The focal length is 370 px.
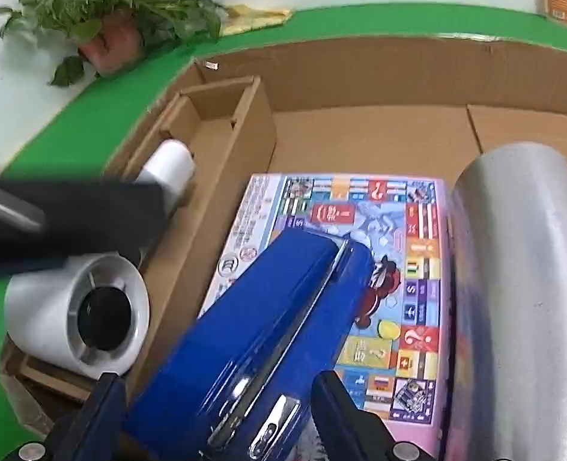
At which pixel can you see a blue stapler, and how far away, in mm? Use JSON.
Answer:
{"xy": [252, 363], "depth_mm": 131}

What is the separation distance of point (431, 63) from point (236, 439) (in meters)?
0.298

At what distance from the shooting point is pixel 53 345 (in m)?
0.120

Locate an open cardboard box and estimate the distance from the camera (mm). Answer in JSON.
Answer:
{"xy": [396, 68], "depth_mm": 283}

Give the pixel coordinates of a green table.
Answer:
(80, 126)

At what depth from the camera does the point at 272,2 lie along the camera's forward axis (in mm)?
690

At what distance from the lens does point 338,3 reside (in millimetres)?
666

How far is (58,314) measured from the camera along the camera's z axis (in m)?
0.119

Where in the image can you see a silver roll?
(534, 321)

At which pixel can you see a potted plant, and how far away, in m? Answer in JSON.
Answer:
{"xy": [114, 2], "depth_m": 0.586}

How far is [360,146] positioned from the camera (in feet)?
0.937

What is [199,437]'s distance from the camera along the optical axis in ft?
0.367

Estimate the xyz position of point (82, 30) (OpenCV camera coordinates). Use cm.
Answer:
(-36.9, -41.7, 58.8)

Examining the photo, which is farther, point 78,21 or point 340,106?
point 78,21

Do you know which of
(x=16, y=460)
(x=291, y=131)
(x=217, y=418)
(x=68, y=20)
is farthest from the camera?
(x=68, y=20)

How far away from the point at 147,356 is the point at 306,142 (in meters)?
0.216

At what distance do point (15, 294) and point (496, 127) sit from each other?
34.2cm

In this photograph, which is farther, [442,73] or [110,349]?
[442,73]

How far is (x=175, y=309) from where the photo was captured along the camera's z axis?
0.165 m

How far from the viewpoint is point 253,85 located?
0.857 feet

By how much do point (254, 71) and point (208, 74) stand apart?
41 mm

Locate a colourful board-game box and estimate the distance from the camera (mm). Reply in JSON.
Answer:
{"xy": [390, 285], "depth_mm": 170}

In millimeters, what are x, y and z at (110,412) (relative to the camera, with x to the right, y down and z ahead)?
(-46, 49, 84)
